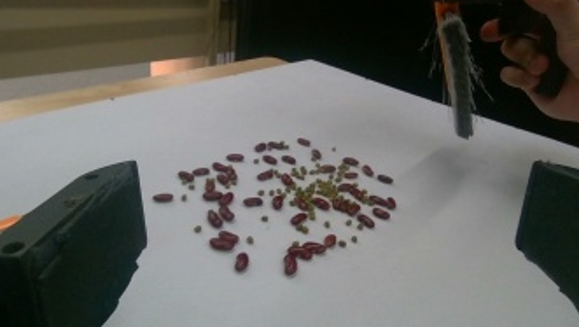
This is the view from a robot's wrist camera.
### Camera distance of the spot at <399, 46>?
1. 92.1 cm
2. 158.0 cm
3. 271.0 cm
1. 92.1 cm

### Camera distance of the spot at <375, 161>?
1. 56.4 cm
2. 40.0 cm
2. 40.0 cm

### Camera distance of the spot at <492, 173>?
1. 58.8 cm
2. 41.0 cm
2. 41.0 cm

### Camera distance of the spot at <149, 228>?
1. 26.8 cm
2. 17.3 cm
1. 26.8 cm

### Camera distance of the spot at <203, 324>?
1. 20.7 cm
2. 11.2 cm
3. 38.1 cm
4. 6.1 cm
1. 20.7 cm

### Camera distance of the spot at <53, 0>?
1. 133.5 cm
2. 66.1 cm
1. 133.5 cm

